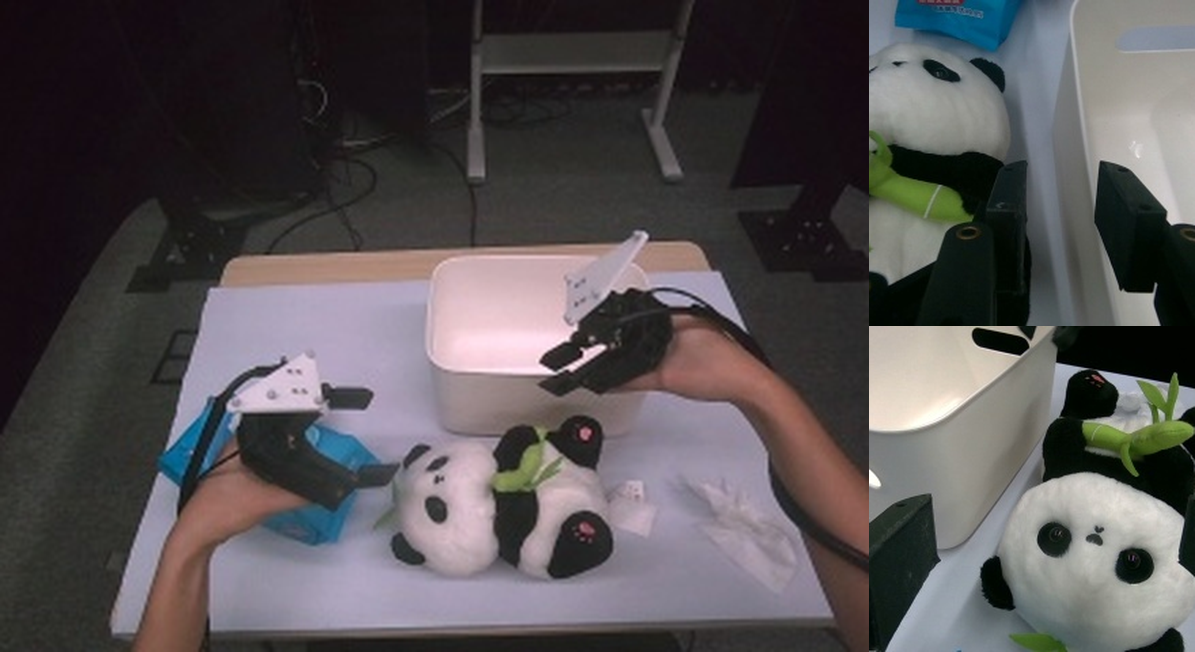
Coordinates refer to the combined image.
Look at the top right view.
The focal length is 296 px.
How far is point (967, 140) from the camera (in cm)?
19.4
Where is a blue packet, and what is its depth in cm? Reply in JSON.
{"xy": [955, 17], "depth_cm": 29.3}
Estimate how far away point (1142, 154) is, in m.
0.274
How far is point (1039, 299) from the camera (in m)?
0.246
